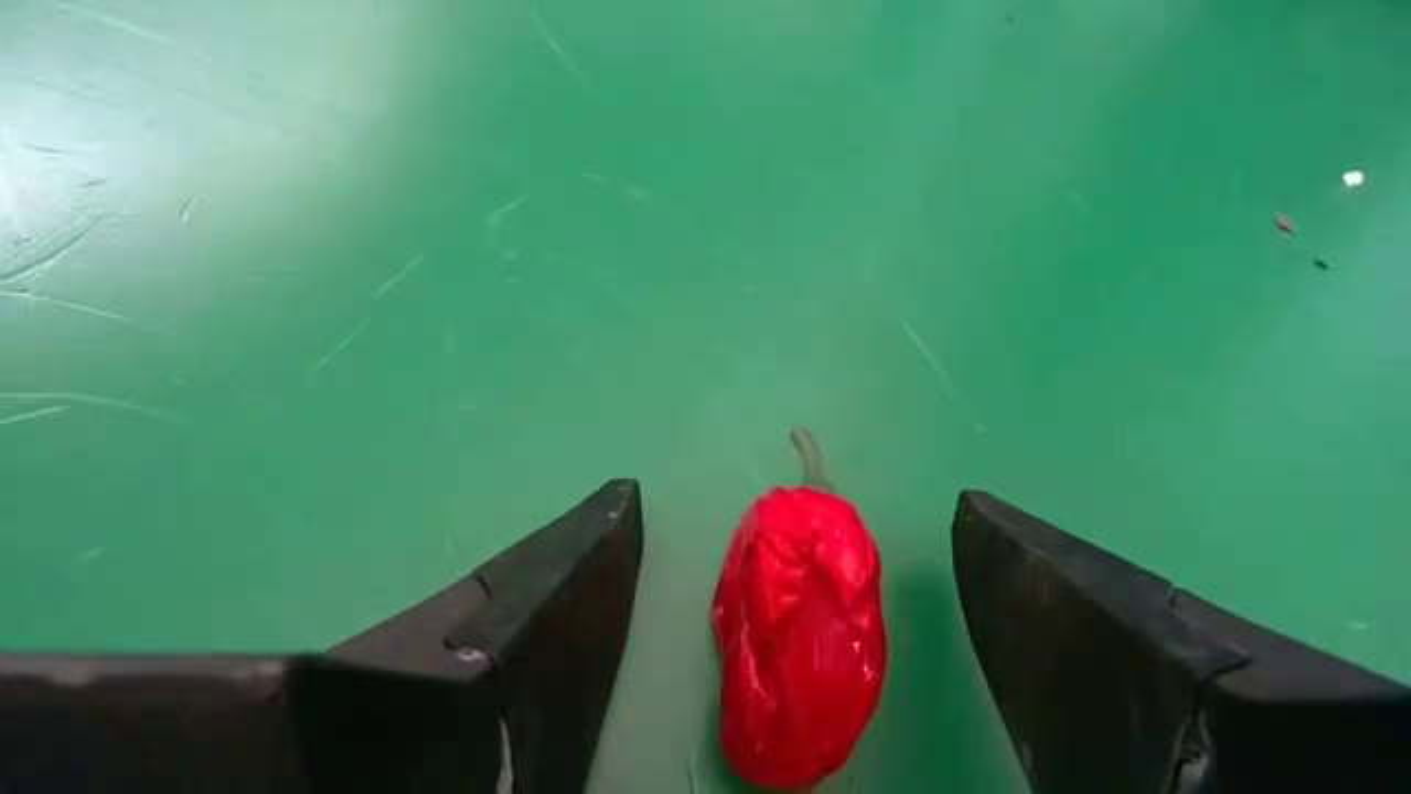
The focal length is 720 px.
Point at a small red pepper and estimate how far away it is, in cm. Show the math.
Pixel: (799, 629)
Edge pixels: (712, 615), (879, 606)
Size in the image = sqrt((879 - 712)**2 + (615 - 606)**2) = 167 px
Actual size ~ 2.2 cm
Distance = focal length * actual size / size in the image = 720 * 2.2 / 167 = 9.5 cm
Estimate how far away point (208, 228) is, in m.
0.127
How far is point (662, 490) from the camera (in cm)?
10.9
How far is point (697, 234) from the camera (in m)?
0.145
